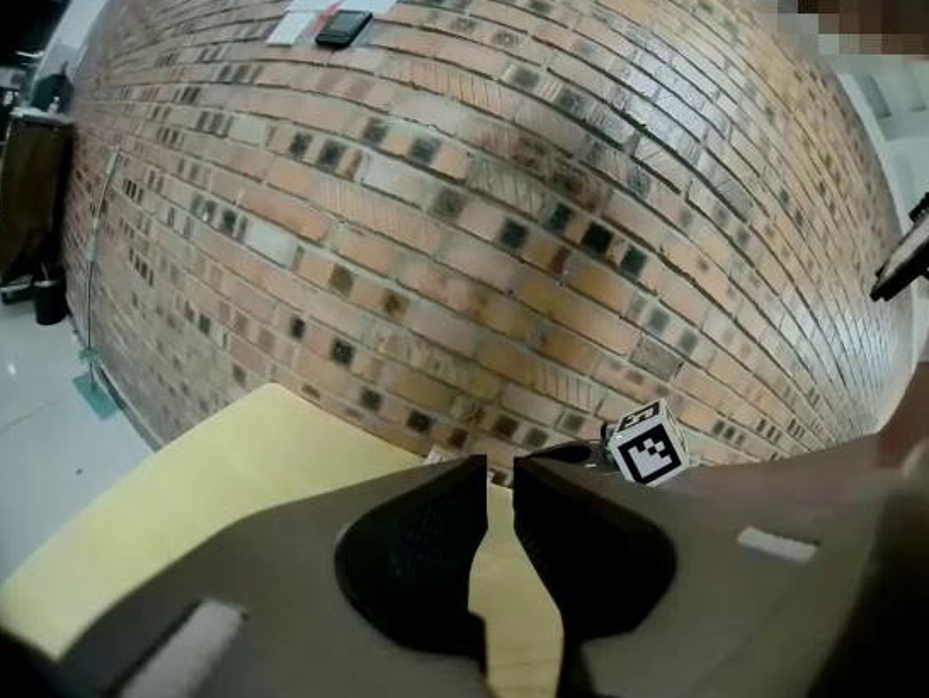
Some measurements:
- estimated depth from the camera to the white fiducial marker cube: 223 millimetres
